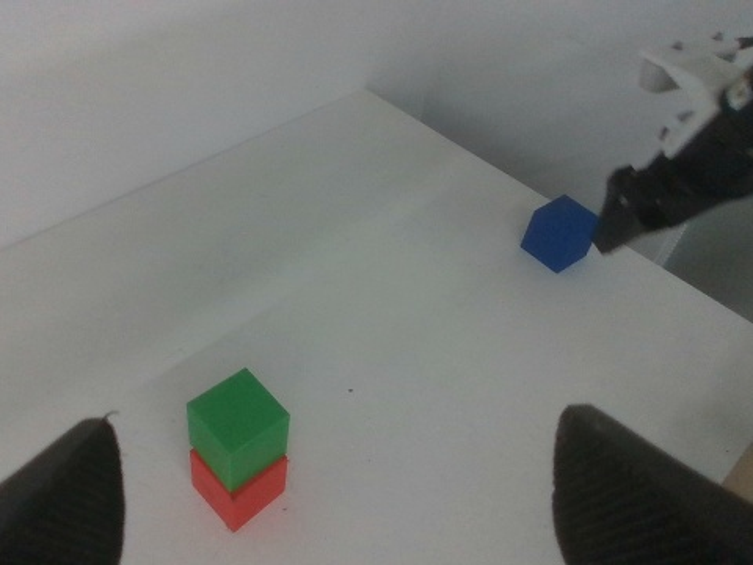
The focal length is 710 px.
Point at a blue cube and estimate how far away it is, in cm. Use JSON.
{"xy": [559, 233], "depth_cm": 71.4}
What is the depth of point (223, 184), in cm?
81.8
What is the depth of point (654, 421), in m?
0.619
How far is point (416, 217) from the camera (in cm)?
78.5
